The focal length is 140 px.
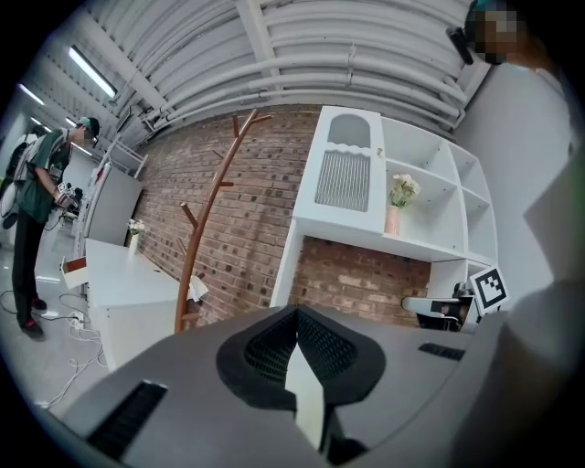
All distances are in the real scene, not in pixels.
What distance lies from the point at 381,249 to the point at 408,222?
0.776 feet

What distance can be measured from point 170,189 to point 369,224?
67.21 inches

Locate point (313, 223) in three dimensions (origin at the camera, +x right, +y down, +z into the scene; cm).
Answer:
(6.7, -4.0, 47.1)

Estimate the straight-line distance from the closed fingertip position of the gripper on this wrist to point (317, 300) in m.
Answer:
0.65

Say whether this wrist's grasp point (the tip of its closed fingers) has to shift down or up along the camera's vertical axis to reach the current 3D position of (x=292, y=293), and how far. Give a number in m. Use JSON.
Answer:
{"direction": "down", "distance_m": 0.262}

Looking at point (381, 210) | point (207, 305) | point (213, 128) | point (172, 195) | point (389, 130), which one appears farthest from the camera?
point (213, 128)

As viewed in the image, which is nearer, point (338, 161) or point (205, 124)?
point (338, 161)

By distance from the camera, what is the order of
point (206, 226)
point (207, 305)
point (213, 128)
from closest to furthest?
point (207, 305) < point (206, 226) < point (213, 128)

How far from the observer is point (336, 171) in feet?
1.55

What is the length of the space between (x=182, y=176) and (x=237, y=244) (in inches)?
40.50

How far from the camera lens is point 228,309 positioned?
74.2 cm

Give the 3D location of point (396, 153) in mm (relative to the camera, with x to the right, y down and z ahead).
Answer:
(627, -507, 666)

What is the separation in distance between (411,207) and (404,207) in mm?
251

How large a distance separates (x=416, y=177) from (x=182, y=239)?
1.52 metres

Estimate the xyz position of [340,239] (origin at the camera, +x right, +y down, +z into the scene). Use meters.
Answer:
(0.200, 0.017, 0.585)

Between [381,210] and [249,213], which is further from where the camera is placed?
[249,213]

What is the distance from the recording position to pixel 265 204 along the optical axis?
0.85 m

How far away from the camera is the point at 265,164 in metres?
0.93

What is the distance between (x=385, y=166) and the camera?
1.426 ft

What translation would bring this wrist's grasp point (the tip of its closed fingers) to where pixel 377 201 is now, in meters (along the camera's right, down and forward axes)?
(0.269, -0.165, 0.304)

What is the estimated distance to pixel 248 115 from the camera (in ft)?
3.75

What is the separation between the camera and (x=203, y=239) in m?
0.88

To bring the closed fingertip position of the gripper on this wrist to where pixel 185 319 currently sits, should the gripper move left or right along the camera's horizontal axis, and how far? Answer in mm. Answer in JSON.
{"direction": "left", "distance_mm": 384}

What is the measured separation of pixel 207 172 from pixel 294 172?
791 mm

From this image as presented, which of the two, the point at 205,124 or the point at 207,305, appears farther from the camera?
the point at 205,124

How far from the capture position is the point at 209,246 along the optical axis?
0.86 metres

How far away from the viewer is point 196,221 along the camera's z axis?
397 millimetres
